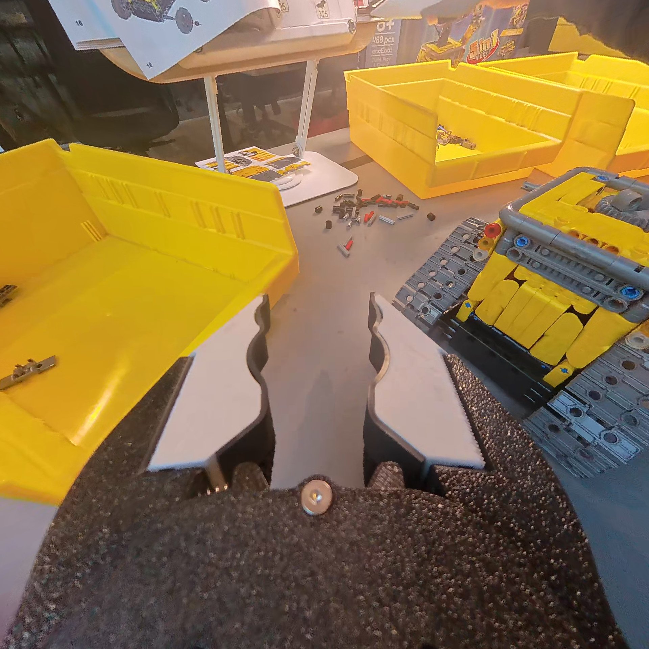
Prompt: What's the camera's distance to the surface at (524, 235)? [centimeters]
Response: 14.2

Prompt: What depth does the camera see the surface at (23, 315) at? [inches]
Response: 10.2

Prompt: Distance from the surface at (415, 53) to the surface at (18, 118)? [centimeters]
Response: 323.6

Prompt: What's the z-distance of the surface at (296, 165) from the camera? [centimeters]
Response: 44.5

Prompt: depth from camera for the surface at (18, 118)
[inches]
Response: 84.1

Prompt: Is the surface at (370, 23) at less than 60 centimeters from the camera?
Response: Yes.

